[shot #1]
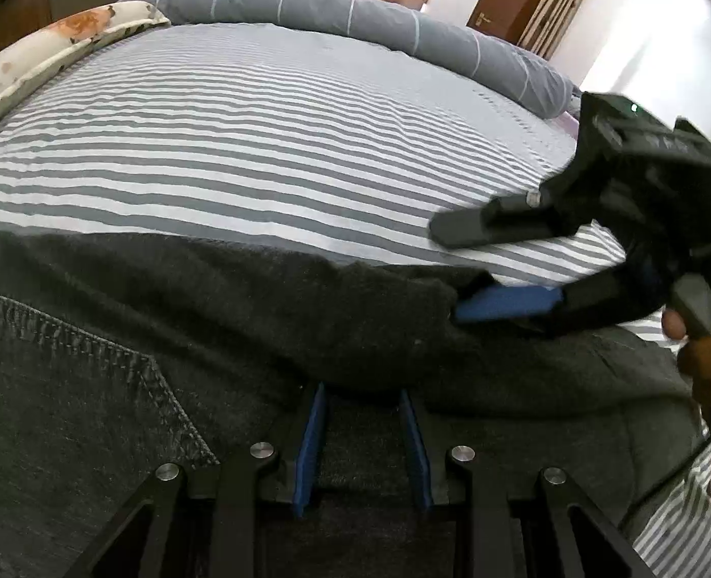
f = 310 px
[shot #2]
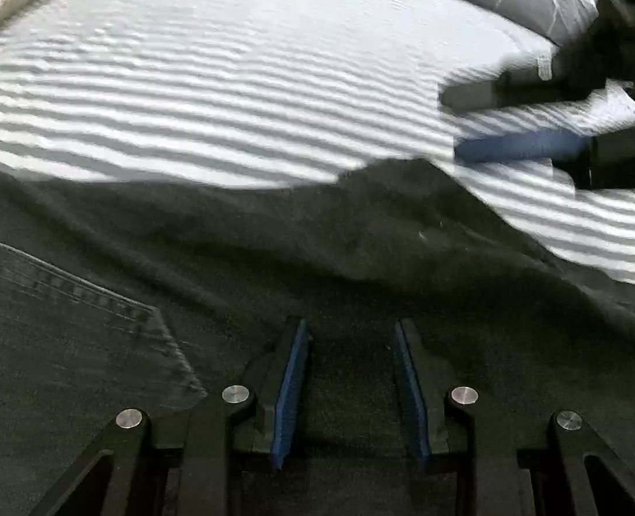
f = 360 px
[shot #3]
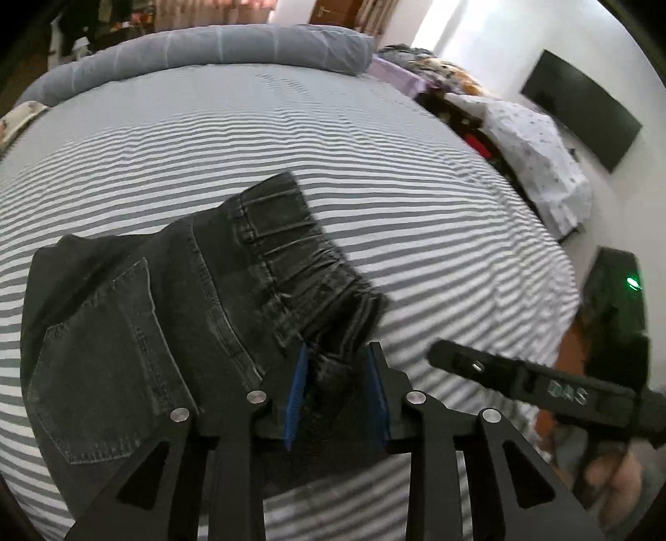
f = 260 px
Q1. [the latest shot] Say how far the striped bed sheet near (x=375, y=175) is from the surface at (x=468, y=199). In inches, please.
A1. about 8.1 inches

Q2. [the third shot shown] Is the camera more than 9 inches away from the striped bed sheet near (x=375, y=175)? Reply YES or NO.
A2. YES

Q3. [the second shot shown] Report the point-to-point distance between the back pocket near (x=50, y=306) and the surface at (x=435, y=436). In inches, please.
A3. about 5.5 inches

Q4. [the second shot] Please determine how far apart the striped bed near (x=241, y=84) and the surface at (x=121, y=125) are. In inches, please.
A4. about 3.6 inches

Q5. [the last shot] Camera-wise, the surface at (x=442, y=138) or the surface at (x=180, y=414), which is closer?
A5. the surface at (x=180, y=414)

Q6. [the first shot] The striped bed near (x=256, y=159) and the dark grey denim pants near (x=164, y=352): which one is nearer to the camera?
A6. the dark grey denim pants

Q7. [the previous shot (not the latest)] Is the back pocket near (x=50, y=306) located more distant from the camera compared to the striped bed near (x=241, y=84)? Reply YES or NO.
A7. NO

